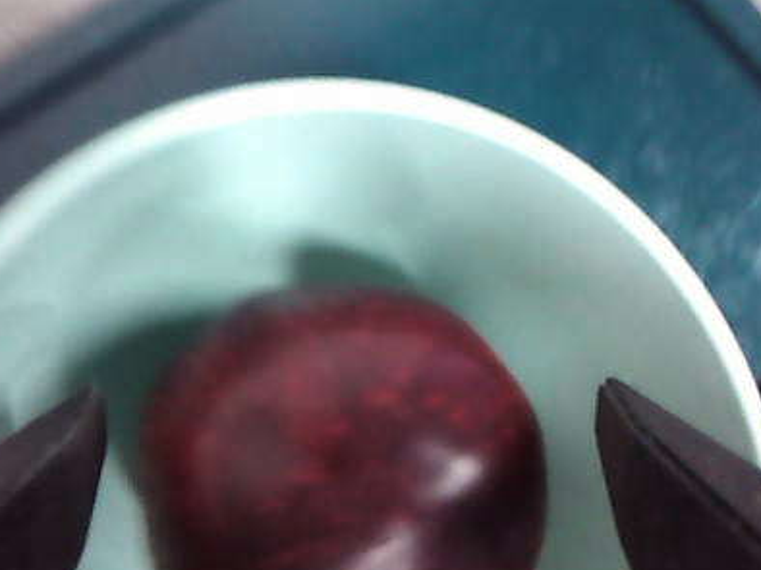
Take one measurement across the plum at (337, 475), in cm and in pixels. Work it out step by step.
Physical size ≈ 5.7 cm
Opposite edges: (143, 475), (545, 475)
Size in pixels = 545 - 143 = 402 px
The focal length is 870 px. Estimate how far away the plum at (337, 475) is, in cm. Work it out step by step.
Depth = focal length * physical size / size in pixels = 870 * 5.7 / 402 = 12.3 cm
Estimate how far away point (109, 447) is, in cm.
16.2
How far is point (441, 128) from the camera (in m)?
0.137
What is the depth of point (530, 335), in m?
0.161
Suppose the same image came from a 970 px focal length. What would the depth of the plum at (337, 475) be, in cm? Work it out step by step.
Depth = focal length * physical size / size in pixels = 970 * 5.7 / 402 = 13.8 cm
